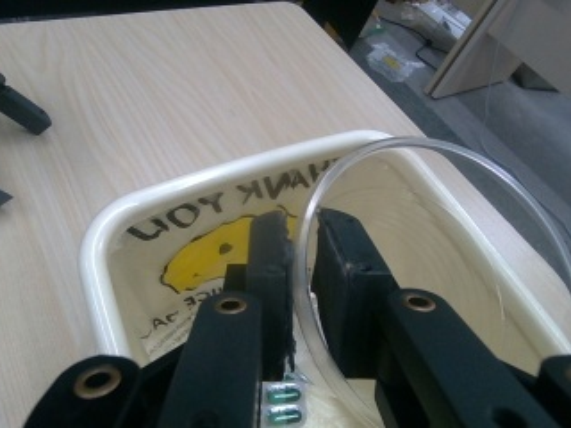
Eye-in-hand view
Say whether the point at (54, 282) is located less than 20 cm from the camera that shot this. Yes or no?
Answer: no
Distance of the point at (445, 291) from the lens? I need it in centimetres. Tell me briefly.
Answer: Seen from the camera, the point at (445, 291) lies at a depth of 19.3 cm.
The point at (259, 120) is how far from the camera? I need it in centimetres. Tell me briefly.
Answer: Relative to the camera, the point at (259, 120) sits at a depth of 39.4 cm.
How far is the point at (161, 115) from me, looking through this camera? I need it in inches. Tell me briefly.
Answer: In camera coordinates, the point at (161, 115) has a depth of 14.3 in.
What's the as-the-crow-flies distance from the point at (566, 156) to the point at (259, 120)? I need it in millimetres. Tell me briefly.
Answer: The point at (566, 156) and the point at (259, 120) sit about 1780 mm from each other.
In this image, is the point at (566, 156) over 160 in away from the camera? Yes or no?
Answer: no
